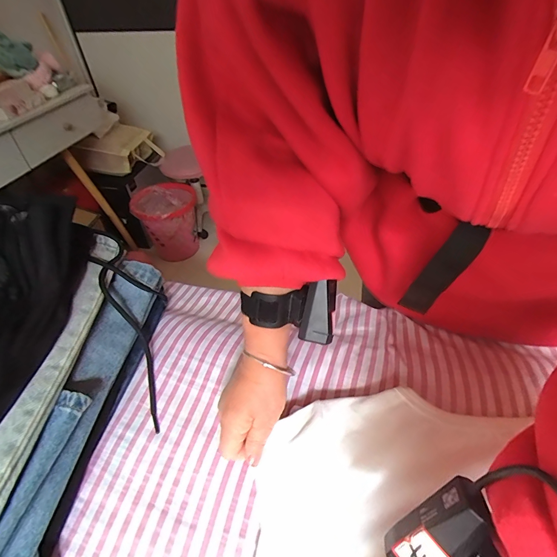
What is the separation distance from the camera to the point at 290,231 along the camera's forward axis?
0.293 metres

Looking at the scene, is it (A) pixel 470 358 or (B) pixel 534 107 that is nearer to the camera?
(B) pixel 534 107

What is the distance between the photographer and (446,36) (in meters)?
0.156

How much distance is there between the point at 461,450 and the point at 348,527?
139 millimetres

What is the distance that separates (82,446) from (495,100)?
0.429m

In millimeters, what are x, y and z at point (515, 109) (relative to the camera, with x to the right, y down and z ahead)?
(112, -80, 158)

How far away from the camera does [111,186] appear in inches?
61.62

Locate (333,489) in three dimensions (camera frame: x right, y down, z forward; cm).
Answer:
(5.2, 19.9, 31.7)

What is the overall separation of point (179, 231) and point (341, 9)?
1.440 metres

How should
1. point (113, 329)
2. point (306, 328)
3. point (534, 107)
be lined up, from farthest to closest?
point (113, 329) → point (306, 328) → point (534, 107)

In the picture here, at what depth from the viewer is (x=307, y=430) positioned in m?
0.344

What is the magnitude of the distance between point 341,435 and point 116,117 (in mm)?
1775

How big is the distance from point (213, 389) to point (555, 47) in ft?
1.322

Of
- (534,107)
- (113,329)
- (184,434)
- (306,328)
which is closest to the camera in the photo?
(534,107)

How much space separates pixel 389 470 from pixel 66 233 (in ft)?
1.351

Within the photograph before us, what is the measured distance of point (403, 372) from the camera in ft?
1.359

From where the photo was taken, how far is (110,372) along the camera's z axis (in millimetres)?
383

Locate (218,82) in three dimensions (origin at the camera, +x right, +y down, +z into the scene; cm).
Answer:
(-4.9, -16.0, 27.3)

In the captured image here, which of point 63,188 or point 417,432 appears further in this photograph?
point 63,188

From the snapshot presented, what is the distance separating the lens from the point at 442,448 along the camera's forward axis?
34.2 centimetres

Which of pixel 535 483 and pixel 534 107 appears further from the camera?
pixel 535 483

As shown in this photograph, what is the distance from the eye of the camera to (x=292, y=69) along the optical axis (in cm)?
22.1

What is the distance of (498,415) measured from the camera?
0.371 meters
